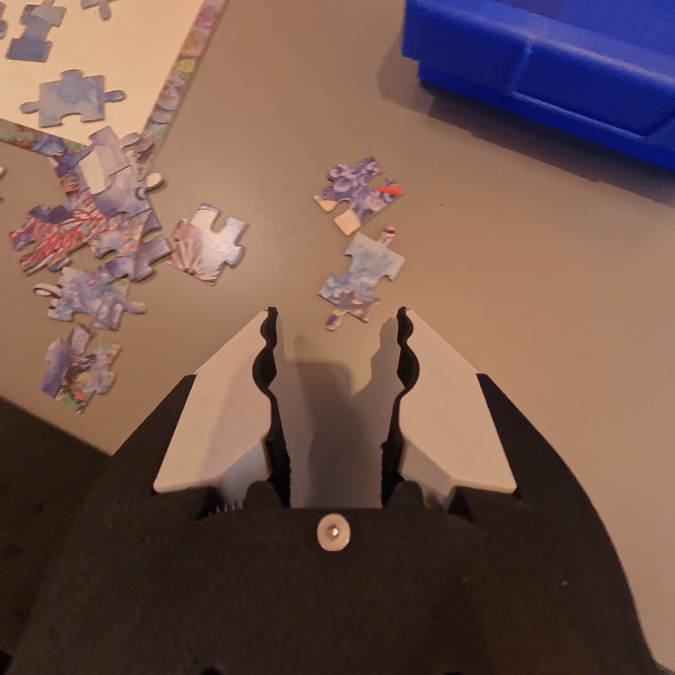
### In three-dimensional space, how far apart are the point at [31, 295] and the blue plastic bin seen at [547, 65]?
32.0 cm.

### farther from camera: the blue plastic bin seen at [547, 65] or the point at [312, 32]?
The point at [312, 32].

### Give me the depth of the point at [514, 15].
13.3 cm.

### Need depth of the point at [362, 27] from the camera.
19.7 cm.

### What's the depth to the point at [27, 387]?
17.5 cm.

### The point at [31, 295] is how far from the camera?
18.4 cm.

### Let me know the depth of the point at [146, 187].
18.9 cm.

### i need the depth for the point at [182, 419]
7.4 cm.

